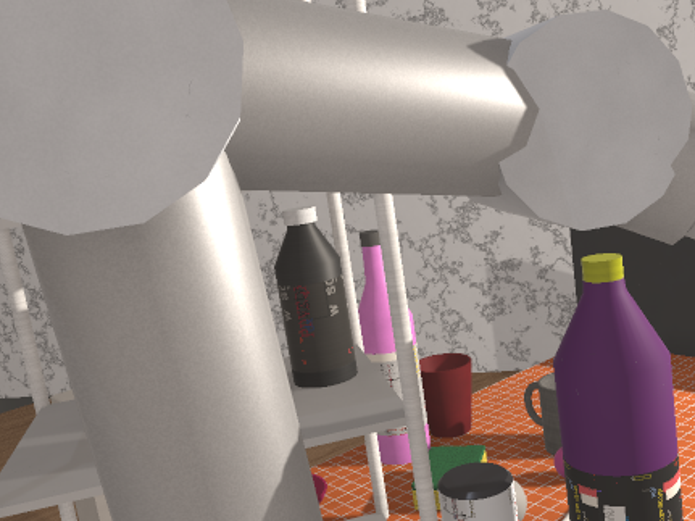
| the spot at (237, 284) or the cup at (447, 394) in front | the spot at (237, 284) |
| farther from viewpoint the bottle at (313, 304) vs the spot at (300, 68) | the bottle at (313, 304) |
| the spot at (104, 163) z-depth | 8.3 inches |
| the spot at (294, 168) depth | 10.5 inches |
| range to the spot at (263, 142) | 10.0 inches |
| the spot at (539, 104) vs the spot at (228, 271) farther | the spot at (539, 104) |
